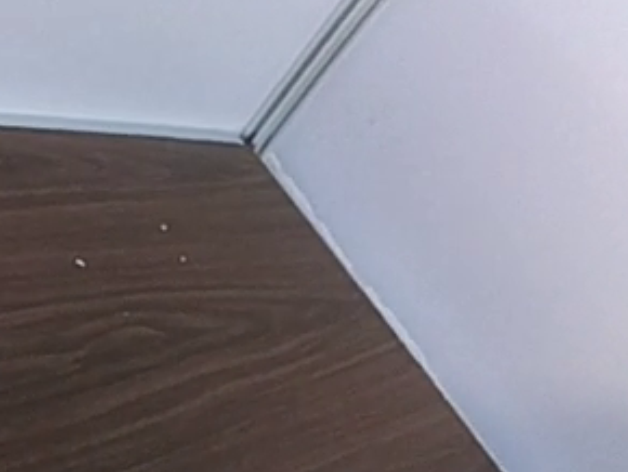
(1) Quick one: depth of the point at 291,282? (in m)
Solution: 0.702 m.
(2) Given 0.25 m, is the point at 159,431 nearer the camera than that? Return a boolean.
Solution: False
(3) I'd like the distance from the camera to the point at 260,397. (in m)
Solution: 0.555 m.
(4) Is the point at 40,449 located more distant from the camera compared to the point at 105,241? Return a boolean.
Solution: False
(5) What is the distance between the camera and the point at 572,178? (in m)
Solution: 0.701 m.
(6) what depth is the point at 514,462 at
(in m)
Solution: 0.703 m.
